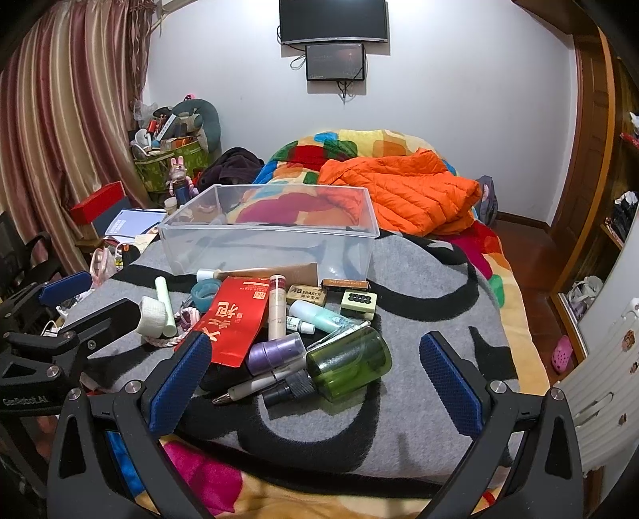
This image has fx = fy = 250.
- How far is the surface at (472, 375) from where the picture was taken? Roughly is fine. Answer in a sentence.
- From where the picture was taken, the surface at (472, 375) is about 67 mm away.
- Between the surface at (266, 357) and the surface at (341, 303), what's the distance? Roughly is fine. Answer in a sentence.
- The distance from the surface at (266, 357) to the surface at (341, 303) is 98 mm.
- what depth is the surface at (368, 115) at
Roughly is fine. Answer in a sentence.
- From the viewpoint of this photo, the surface at (368, 115) is 1500 mm away.
- Say the depth of the surface at (123, 258). Roughly is fine. Answer in a sentence.
- The surface at (123, 258) appears at a camera distance of 621 mm.
- I need the depth offset of the surface at (169, 206) relative to the surface at (266, 357), please. Roughly is fine. Answer in a sentence.
- The depth of the surface at (169, 206) exceeds that of the surface at (266, 357) by 858 mm.
- Can you tell me whether the surface at (341, 303) or the surface at (324, 471) is closer to the camera? Answer in a sentence.
- Between the surface at (341, 303) and the surface at (324, 471), the one closer to the camera is the surface at (324, 471).
